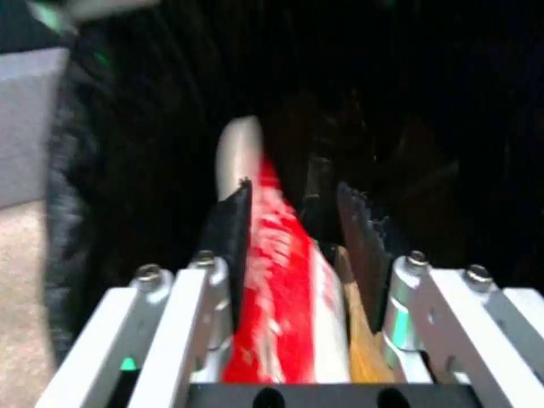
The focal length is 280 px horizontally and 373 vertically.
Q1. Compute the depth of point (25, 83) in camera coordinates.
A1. It's 399 millimeters away.

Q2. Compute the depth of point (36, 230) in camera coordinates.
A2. It's 459 millimeters away.

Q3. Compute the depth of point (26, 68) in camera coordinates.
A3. It's 399 millimeters away.

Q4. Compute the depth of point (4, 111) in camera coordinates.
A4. It's 405 millimeters away.

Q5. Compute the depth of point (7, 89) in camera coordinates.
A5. It's 393 millimeters away.

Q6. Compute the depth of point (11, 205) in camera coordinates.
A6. It's 473 millimeters away.

